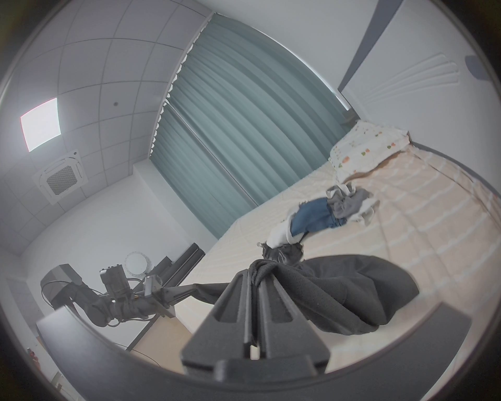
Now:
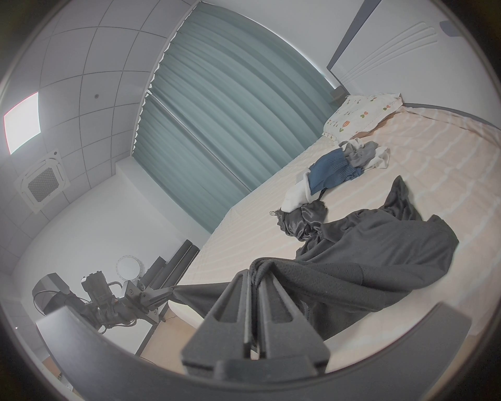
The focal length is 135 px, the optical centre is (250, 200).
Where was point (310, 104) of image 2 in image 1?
[320, 125]
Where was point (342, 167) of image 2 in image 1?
[323, 217]
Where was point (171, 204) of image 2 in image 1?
[182, 208]
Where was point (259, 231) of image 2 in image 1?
[249, 256]
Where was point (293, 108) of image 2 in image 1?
[303, 128]
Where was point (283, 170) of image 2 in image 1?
[286, 192]
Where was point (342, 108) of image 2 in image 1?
[349, 135]
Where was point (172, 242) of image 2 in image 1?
[180, 244]
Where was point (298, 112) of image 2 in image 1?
[308, 132]
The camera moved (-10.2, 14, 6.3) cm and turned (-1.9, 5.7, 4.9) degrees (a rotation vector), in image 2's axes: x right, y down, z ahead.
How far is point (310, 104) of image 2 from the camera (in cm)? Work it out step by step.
Same point in image 1: (320, 125)
Lens distortion: too large to triangulate
Depth by eye ≈ 123.5 cm
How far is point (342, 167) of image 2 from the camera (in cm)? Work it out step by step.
Same point in image 1: (323, 217)
Lens distortion: too large to triangulate
Depth by eye ≈ 41.9 cm
